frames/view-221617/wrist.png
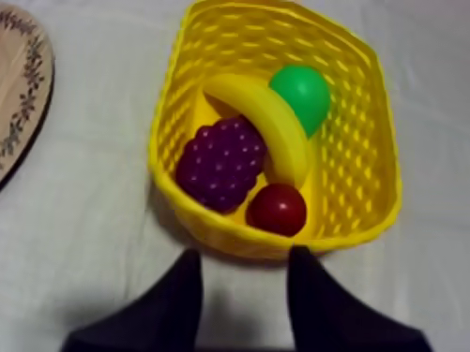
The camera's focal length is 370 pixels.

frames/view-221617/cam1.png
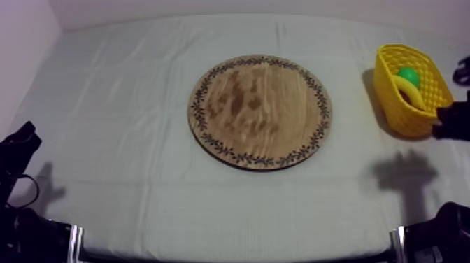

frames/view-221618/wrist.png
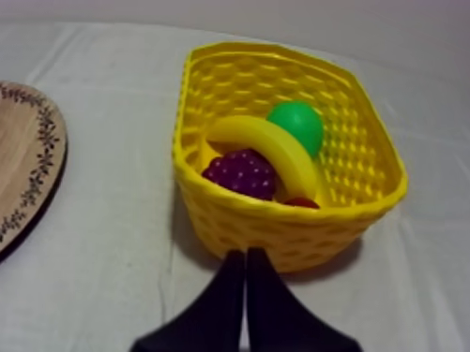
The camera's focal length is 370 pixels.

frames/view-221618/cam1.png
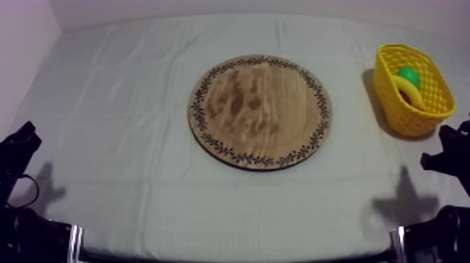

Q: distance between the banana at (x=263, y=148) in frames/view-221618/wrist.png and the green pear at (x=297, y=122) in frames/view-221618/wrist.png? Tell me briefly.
Roughly 0.049m in a straight line.
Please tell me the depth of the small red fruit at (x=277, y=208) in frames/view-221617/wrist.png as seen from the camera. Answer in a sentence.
I'd say 0.288m.
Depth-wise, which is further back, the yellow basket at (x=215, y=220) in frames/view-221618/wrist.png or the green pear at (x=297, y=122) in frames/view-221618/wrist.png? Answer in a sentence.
The farther one is the green pear.
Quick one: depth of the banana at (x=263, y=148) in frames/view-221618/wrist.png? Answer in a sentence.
That's 0.344m.
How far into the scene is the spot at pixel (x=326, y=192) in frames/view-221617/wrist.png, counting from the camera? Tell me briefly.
About 0.336m.
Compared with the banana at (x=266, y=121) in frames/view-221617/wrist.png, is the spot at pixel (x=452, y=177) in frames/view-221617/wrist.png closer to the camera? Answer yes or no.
no
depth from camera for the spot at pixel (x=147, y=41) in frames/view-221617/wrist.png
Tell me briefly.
About 0.381m from the camera.
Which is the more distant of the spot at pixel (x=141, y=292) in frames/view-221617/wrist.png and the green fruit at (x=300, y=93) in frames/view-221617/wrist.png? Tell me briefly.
The green fruit at (x=300, y=93) in frames/view-221617/wrist.png, I'd say.
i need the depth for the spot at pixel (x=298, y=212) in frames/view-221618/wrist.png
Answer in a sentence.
That's 0.220m.
